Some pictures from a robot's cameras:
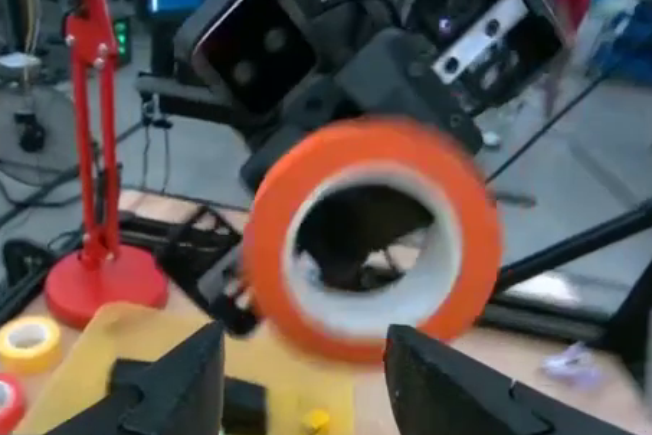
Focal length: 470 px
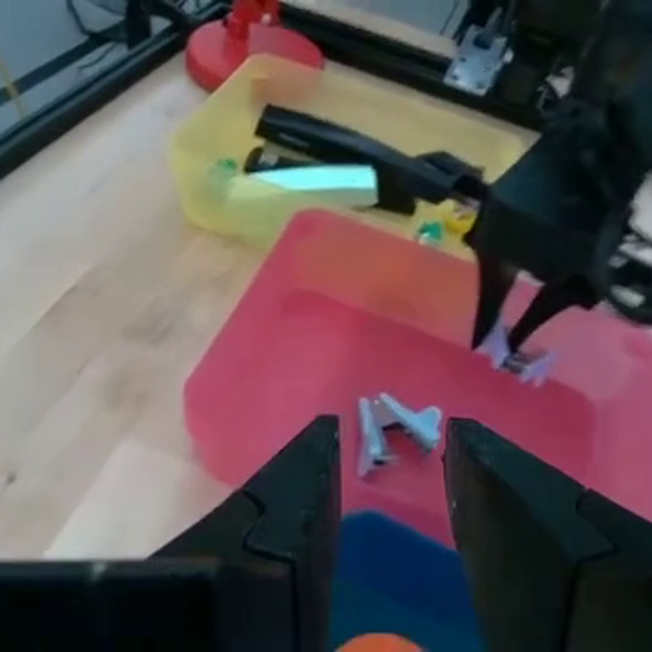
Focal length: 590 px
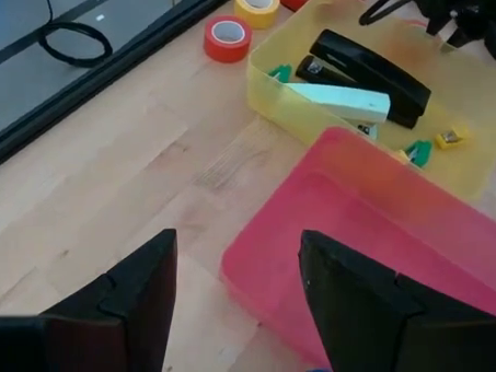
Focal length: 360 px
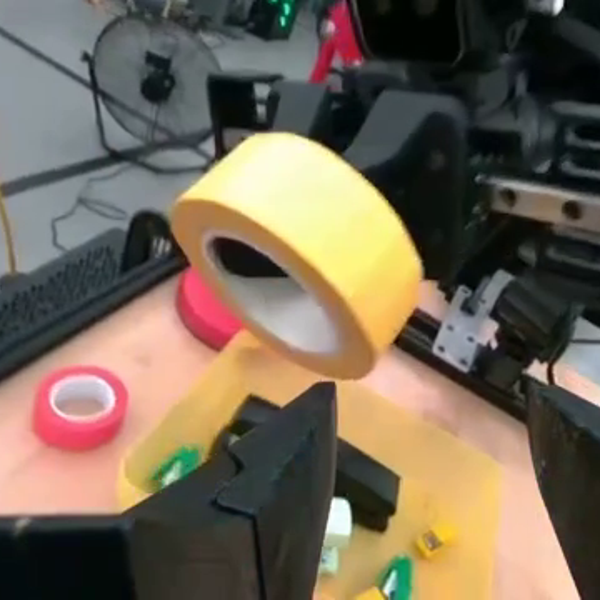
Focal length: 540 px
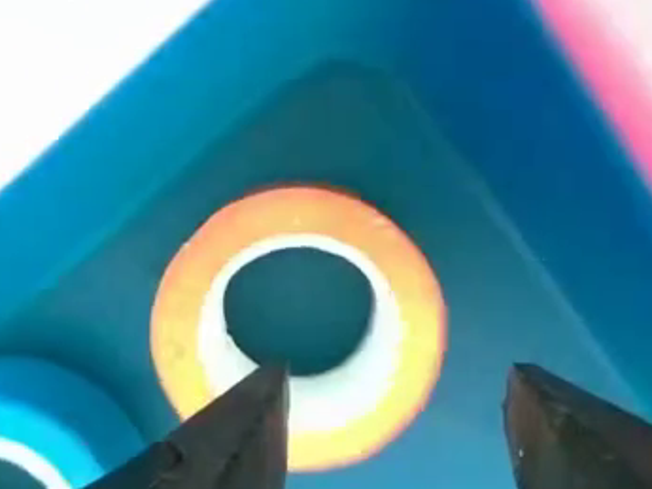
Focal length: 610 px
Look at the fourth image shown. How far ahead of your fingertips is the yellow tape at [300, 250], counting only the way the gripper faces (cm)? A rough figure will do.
About 1 cm, forward only.

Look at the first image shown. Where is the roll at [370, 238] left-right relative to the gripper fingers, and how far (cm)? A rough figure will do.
I'd say 3 cm right.

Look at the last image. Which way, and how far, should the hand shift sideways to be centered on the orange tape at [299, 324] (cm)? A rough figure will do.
Around 2 cm left.

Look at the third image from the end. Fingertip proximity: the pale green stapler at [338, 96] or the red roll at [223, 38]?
It's the pale green stapler that's closer.

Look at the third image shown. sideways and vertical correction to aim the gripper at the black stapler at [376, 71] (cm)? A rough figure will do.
Shift 18 cm right and 3 cm up.

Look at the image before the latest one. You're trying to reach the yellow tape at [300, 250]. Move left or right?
Left, judging by the image.

